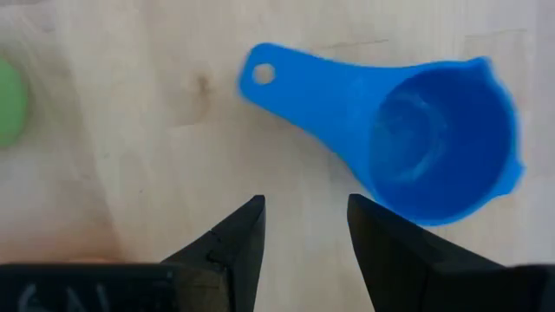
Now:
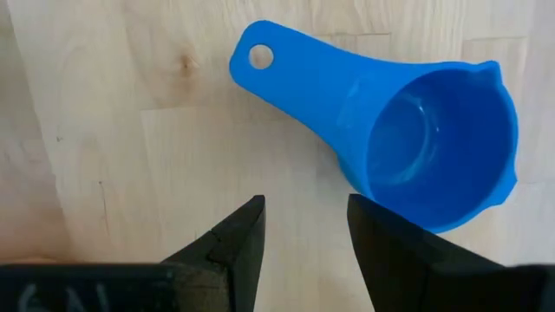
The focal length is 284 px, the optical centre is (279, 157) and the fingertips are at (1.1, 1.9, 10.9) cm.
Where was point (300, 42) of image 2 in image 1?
[297, 59]
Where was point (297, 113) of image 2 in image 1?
[298, 121]
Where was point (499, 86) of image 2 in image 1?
[489, 80]
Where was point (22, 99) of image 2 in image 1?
[78, 125]
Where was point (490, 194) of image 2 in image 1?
[494, 186]
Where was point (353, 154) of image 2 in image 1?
[353, 155]
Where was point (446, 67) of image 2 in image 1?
[434, 66]
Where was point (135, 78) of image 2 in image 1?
[163, 100]
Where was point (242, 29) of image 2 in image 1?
[248, 51]
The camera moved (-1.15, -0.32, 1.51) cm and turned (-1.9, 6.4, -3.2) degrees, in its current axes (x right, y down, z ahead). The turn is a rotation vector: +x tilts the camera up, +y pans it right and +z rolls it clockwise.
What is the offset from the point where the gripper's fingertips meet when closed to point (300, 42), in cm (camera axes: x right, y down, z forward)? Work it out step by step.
Match in image 1: (297, 59)
Lens distortion: small
Without the rotation = (297, 59) rotated by (1.9, -6.4, 3.2) degrees = (271, 49)
Disparity in x = 271 − 300 = -29 px
Pixels from centre = 271 − 279 = -8 px
Depth = (focal length × move right − pixels from centre × move ahead) / disparity = (284 × (-1.15) − (-8) × 1.51) / (-29) = (-326.6 − (-12.08)) / (-29) = -314.52 / (-29) = 10.8 cm
Right of the camera = (x − centre x) × depth / focal length = (300 − 279) × 10.8 / 284 = 0.8 cm
Down from the camera = (y − centre y) × depth / focal length = (42 − 157) × 10.8 / 284 = -4.4 cm
Offset = (right, down, depth) − fingertips = (0.8, -4.4, 10.8) − (1.1, 1.9, 10.9) = (-0.3, -6.3, -0.1) cm
Between the fingers? no
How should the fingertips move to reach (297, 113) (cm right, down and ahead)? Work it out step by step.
Match in image 1: (298, 121)
Lens distortion: small
Without the rotation = (298, 121) rotated by (1.9, -6.4, 3.2) degrees = (269, 112)
Disparity in x = 269 − 297 = -28 px
Pixels from centre = 269 − 279 = -10 px
Depth = (focal length × move right − pixels from centre × move ahead) / disparity = (284 × (-1.15) − (-10) × 1.51) / (-28) = (-326.6 − (-15.1)) / (-28) = -311.5 / (-28) = 11.1 cm
Right of the camera = (x − centre x) × depth / focal length = (297 − 279) × 11.1 / 284 = 0.7 cm
Down from the camera = (y − centre y) × depth / focal length = (113 − 157) × 11.1 / 284 = -1.7 cm
Offset = (right, down, depth) − fingertips = (0.7, -1.7, 11.1) − (1.1, 1.9, 10.9) = (-0.4, -3.6, 0.2) cm
Between the fingers? no
